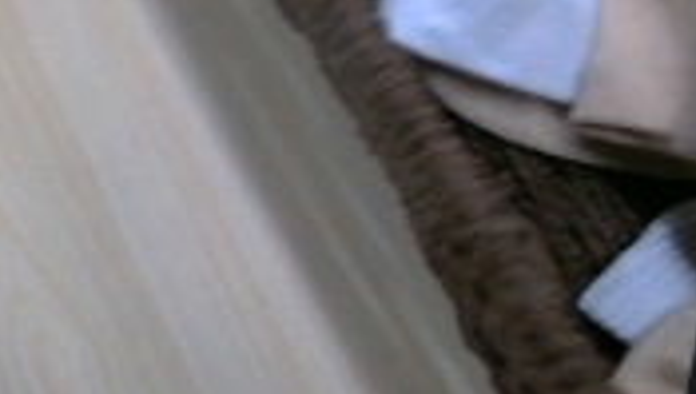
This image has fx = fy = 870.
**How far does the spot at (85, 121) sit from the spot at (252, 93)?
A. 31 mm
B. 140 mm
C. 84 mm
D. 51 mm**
D

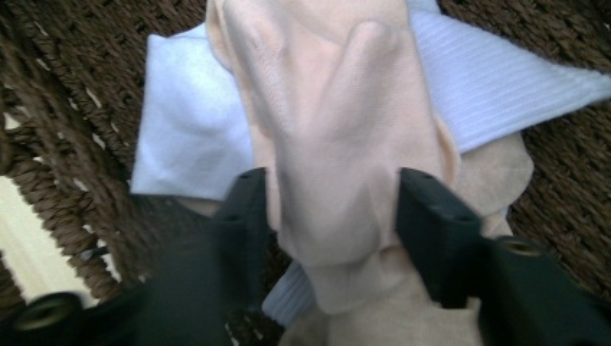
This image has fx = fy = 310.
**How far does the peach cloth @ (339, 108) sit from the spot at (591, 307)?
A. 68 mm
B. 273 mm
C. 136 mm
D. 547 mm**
A

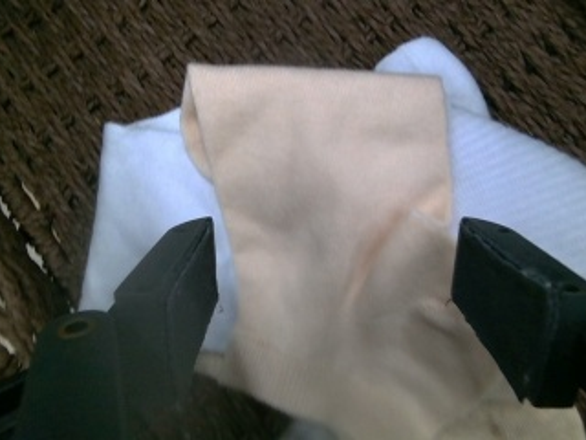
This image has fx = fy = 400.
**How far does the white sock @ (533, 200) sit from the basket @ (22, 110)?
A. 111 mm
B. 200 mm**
B

